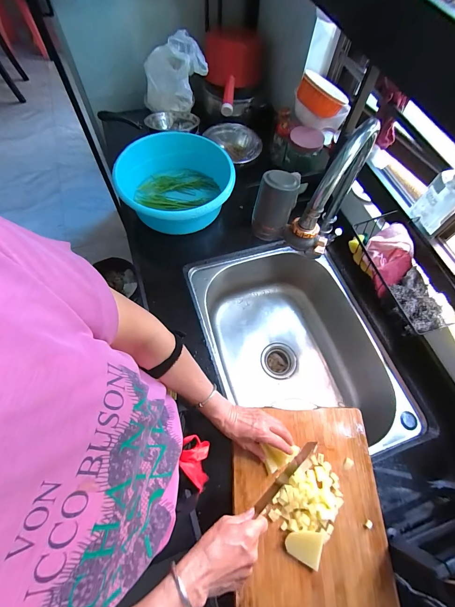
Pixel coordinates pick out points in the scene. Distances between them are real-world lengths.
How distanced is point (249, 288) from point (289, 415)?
45.7 centimetres

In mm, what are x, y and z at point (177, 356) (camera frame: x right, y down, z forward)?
(-76, 80, 414)

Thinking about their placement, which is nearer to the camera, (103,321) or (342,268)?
(103,321)

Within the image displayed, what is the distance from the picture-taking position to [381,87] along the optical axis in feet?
2.25

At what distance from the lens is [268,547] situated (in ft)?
1.56

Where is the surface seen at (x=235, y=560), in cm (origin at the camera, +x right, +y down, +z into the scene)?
(1.1, 34.0, 36.1)

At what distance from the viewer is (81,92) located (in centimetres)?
101.7

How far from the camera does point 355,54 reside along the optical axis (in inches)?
29.41

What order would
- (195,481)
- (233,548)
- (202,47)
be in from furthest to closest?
(202,47), (195,481), (233,548)

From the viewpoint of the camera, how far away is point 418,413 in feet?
2.04

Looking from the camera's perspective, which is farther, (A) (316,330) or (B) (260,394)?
(A) (316,330)

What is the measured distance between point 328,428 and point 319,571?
228mm

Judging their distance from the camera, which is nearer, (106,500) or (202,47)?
(106,500)

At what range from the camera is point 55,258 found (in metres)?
0.26

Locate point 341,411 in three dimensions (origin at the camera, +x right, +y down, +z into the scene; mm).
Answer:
(244, 230, 582)

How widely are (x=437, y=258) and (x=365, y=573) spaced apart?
570mm

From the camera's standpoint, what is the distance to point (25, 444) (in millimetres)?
172

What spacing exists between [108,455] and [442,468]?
88.3cm

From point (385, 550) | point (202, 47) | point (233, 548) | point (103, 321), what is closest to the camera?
point (103, 321)

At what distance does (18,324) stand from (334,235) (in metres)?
0.63

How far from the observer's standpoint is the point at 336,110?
0.75 metres

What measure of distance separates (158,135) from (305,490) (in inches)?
37.38

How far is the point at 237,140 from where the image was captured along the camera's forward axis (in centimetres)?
91.7
